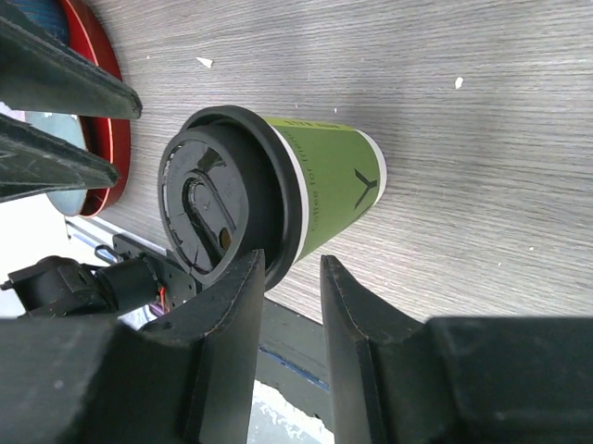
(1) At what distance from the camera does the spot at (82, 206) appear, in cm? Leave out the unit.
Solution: 50.1
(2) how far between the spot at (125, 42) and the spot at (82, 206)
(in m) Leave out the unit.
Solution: 0.235
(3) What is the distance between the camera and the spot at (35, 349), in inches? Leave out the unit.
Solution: 1.3
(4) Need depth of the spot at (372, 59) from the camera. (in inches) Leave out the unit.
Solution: 8.7
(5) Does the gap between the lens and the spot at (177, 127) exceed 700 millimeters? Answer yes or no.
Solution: no
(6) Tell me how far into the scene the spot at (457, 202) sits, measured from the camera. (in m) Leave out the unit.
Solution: 0.209
